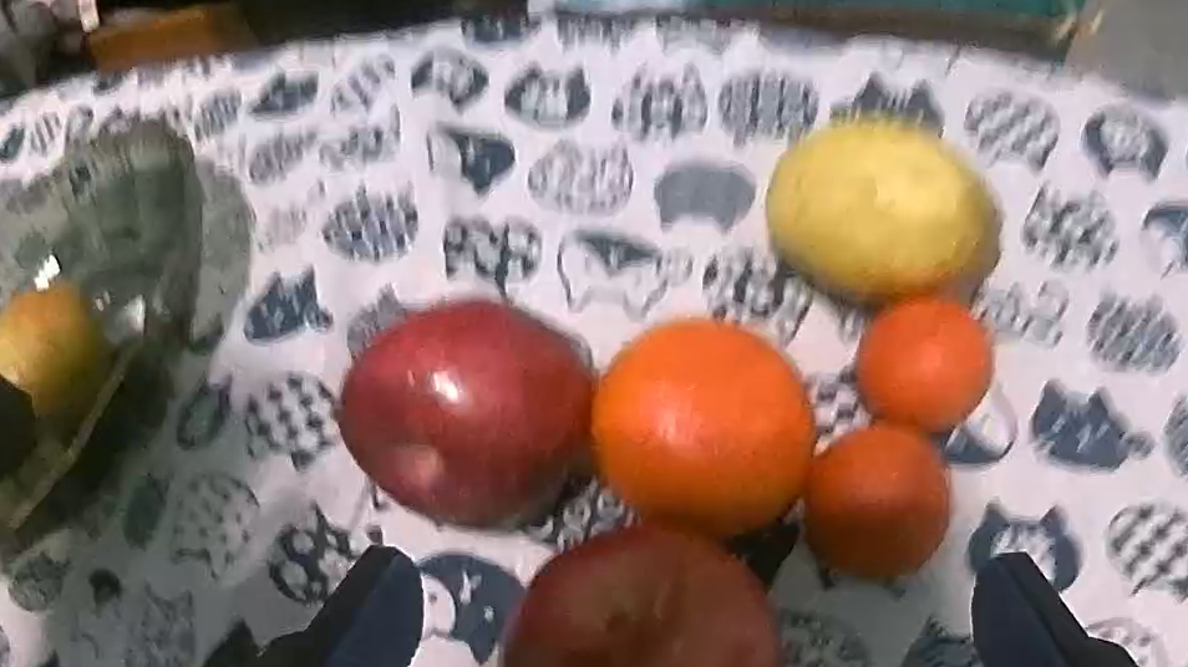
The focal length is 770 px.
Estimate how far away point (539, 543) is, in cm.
23.9
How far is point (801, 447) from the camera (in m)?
0.21
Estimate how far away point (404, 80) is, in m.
0.32
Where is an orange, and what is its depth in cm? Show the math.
Location: (699, 413)
Edges: (596, 395), (811, 455)
Apparent size = √((811 − 596)² + (455 − 395)²) = 223 px
Actual size ≈ 6.2 cm
Distance = focal length × actual size ÷ apparent size = 770 × 6.2 ÷ 223 = 21.4 cm
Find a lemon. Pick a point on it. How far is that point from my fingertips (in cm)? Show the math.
Where the fingertips would meet: at (703, 569), depth ≈ 12.9 cm
Lemon: at (871, 205), depth ≈ 23.4 cm
Forward = object depth − fingertip depth = 23.4 − 12.9 = 10.5 cm
Right of the fingertips ≈ 5.3 cm
Down from the fingertips ≈ -8.4 cm
Straight-line distance = √(forward² + right² + down²) = √(10.5² + 5.3² + (-8.4)²) = 14.5 cm
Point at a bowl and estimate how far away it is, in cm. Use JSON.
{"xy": [110, 223], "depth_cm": 34.5}
